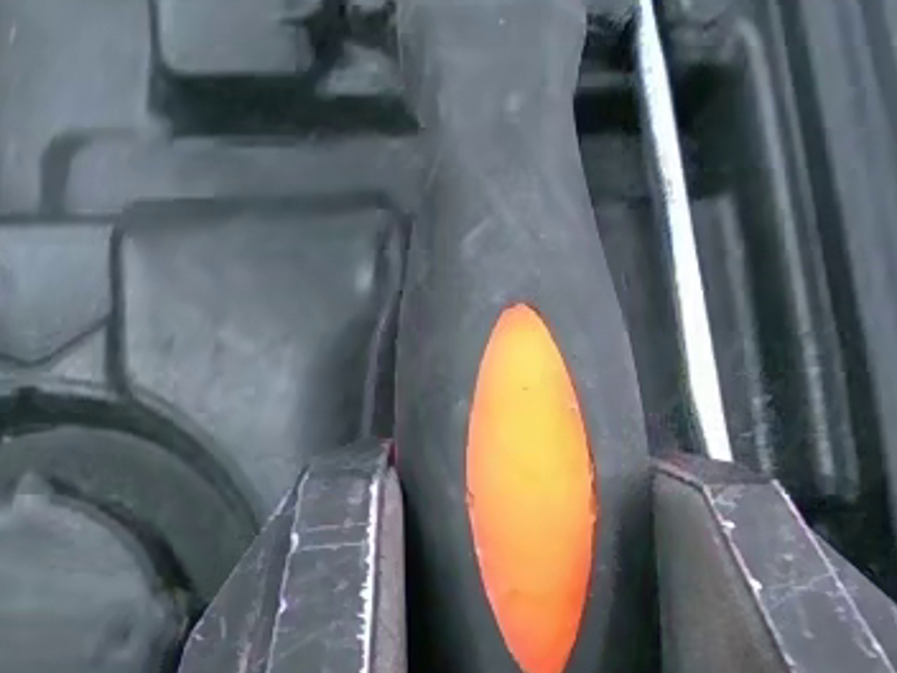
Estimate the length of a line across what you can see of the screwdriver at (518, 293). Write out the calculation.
True size: about 1.9 cm
Endpoints: (403, 297), (615, 290)
Apparent size = sqrt((615 - 403)^2 + (297 - 290)^2) = 212 px
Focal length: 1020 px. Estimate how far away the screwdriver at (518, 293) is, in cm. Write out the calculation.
Depth = focal length * true size / apparent size = 1020 * 1.9 / 212 = 9.1 cm
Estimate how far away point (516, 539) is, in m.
0.084
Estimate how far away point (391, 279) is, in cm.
12.3
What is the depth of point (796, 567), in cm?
7.0
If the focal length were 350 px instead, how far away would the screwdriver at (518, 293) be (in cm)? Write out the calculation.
Depth = focal length * true size / apparent size = 350 * 1.9 / 212 = 3.1 cm
